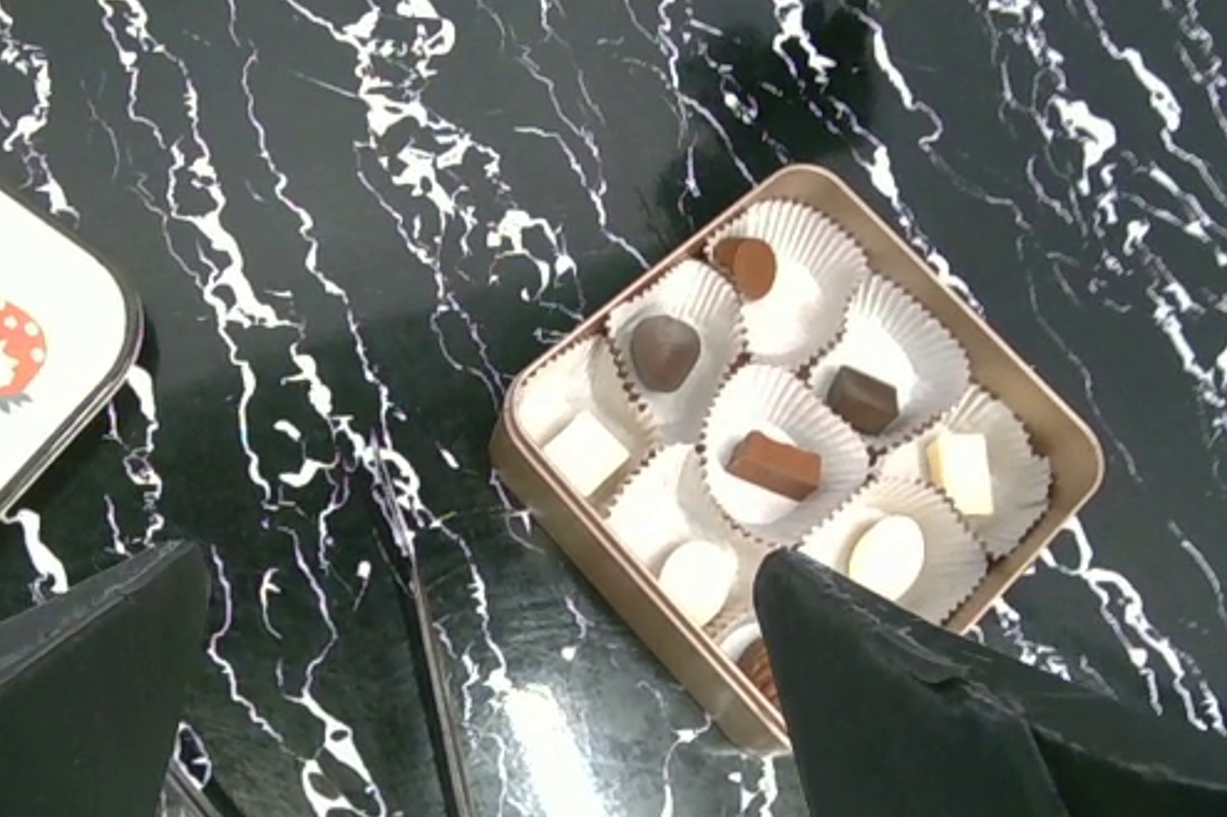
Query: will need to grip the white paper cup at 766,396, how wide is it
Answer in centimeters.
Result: 6.6 centimeters
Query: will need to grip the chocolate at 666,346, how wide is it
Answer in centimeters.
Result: 3.0 centimeters
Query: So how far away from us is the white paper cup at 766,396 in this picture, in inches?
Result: 16.3 inches
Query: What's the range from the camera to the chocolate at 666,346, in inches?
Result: 16.4 inches
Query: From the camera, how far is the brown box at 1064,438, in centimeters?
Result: 39.6 centimeters
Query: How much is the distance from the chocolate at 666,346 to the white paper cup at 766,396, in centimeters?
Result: 4.7 centimeters
